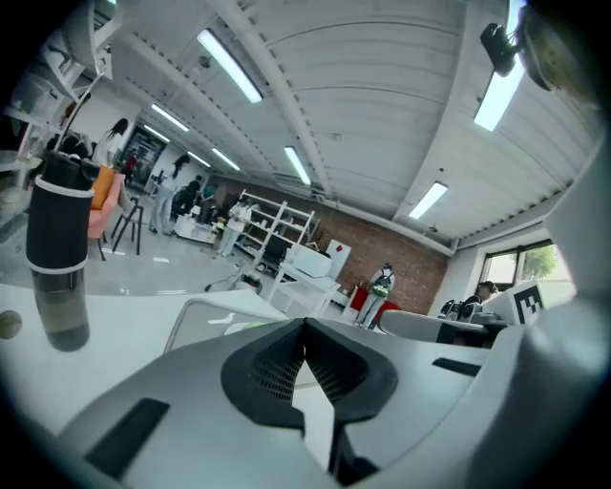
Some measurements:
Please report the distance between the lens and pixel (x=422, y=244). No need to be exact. 3.1 metres
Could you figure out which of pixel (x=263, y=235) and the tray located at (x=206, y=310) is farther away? pixel (x=263, y=235)
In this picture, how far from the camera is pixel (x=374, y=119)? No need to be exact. 1.4 metres
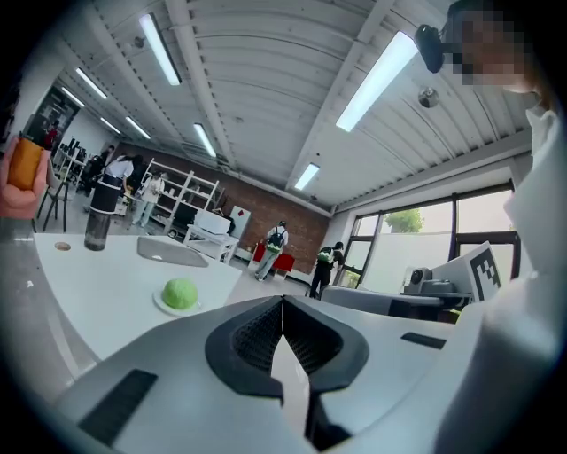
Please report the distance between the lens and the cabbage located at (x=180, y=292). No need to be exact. 0.3 metres
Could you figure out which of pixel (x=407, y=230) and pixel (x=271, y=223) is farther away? pixel (x=271, y=223)
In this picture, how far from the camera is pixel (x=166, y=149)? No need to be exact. 3.7 metres
